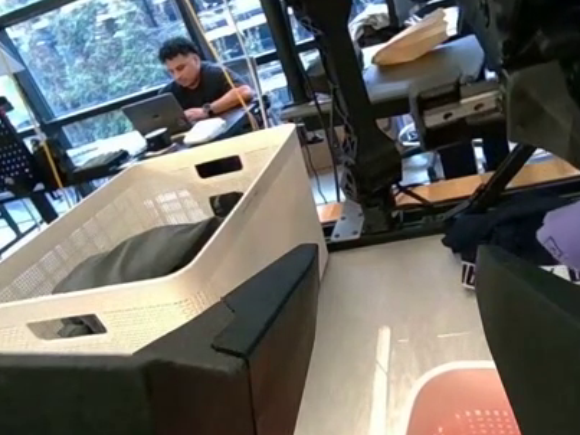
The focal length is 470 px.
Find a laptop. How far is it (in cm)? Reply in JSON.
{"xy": [156, 114], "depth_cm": 233.0}
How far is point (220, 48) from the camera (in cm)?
329.6
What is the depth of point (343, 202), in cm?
87.7
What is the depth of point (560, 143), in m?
0.273
